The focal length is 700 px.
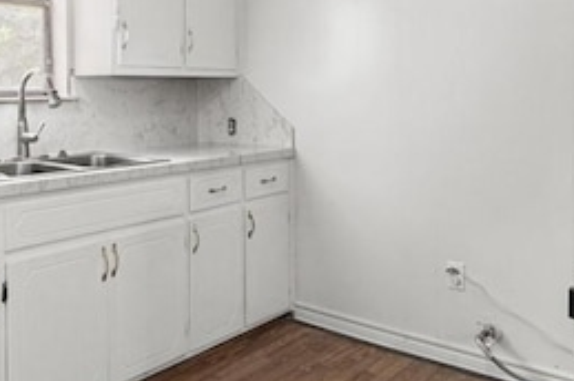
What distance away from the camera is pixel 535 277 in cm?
315

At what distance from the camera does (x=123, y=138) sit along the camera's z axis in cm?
359

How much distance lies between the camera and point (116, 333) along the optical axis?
9.05 feet

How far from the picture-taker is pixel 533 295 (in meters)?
3.16

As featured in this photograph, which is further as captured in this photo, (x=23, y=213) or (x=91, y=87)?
(x=91, y=87)

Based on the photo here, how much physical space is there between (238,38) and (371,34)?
799 millimetres

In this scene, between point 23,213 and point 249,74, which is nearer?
point 23,213

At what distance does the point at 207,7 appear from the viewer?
11.8 feet

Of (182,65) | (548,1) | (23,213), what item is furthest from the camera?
(182,65)

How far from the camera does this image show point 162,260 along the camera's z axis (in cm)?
296

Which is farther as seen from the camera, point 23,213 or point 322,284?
point 322,284

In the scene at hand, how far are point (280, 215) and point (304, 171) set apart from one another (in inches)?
10.6

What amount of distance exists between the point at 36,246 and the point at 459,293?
6.22 feet

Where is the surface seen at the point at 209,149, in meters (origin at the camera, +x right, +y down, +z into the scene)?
(-0.43, -0.22, 3.73)

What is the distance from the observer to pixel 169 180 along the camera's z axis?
9.71ft

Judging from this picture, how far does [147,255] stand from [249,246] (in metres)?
0.73

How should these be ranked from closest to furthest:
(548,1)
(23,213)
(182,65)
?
(23,213) < (548,1) < (182,65)

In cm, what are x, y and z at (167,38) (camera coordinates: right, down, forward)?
(-60, -76, 338)

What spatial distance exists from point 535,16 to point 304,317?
6.17ft

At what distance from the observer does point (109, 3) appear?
3135mm

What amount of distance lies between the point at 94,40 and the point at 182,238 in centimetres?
104

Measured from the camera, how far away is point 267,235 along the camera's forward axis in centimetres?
362

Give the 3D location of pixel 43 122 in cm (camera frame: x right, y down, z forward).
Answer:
(-115, -31, 313)
